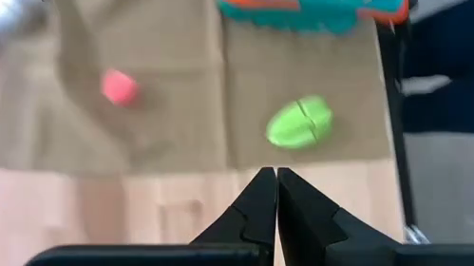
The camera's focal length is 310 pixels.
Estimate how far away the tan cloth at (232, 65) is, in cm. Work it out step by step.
Physical span ≈ 43.9 cm
Endpoints: (5, 65), (379, 65)
Apparent span = 379 - 5 = 374 px
Distance = focal length × physical span / apparent span = 310 × 43.9 / 374 = 36.4 cm
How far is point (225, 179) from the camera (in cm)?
34.3
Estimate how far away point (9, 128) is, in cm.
28.2
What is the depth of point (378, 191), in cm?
41.0
